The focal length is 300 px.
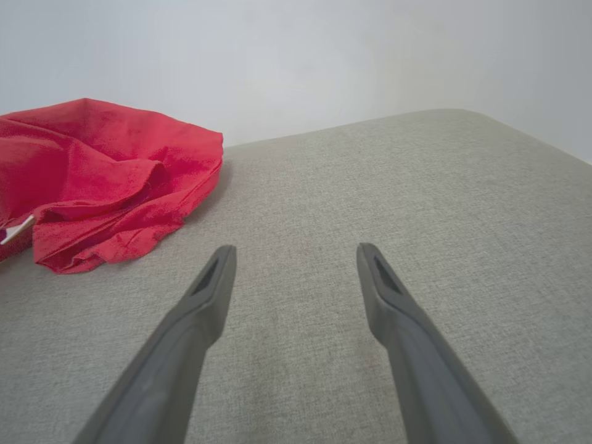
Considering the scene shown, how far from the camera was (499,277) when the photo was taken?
180mm

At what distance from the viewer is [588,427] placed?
0.368 feet

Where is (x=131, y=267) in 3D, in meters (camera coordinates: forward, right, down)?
(0.229, -0.124, 0.034)

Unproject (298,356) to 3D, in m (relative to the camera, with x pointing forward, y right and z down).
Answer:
(0.157, 0.001, 0.072)

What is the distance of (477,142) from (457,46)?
0.336 m

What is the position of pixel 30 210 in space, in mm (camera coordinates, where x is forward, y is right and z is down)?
(222, -194, -8)

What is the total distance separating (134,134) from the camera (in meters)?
0.292

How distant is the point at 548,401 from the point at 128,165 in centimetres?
31.4

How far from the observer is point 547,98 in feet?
2.034

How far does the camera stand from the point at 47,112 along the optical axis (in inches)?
10.15

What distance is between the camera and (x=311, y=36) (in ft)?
1.740

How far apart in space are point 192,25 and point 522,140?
1.658 feet

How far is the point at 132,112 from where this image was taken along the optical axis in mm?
295

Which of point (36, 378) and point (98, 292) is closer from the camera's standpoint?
point (36, 378)

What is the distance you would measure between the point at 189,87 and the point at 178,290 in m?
0.457

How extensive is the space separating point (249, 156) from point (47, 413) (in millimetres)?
301

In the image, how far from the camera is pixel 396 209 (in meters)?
0.244

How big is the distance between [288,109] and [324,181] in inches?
13.46

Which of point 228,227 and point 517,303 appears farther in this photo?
point 228,227

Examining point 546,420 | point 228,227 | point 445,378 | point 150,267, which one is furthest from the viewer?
point 228,227

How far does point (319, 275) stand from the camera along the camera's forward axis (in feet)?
0.649

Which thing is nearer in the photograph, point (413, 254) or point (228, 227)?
point (413, 254)

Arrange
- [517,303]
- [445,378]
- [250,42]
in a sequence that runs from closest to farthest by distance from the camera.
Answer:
[445,378]
[517,303]
[250,42]
